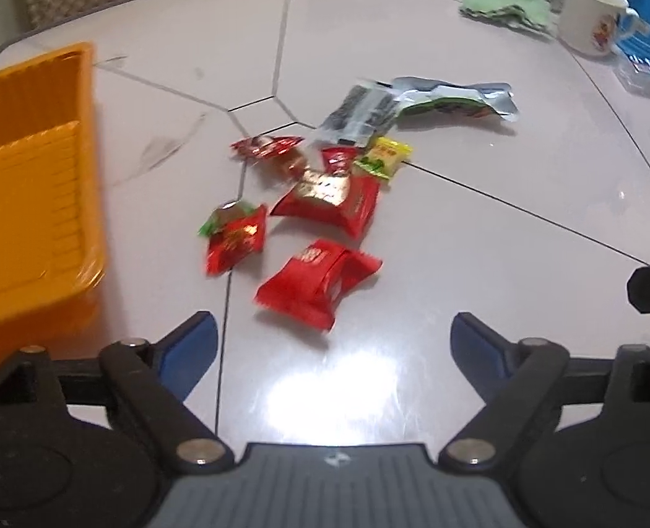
- what is distance of the point at (433, 147) to the camera
- approx. 0.363 metres
- So how far away from us is the point at (416, 66) in this picture?
- approx. 0.437 metres
- Need to know how much deeper the point at (371, 317) is than the point at (38, 317).
- approx. 0.054 metres
- What's the camera depth reading for the point at (429, 65)?
- approx. 0.440 metres
- Which is closer: the point at (223, 34), the point at (30, 202)?
- the point at (30, 202)
- What's the as-the-crow-flies distance from the point at (30, 202) to the point at (429, 65)?
- approx. 0.403 metres
- Give the 3D distance separating the point at (371, 317) and the point at (416, 66).
- approx. 0.292 metres
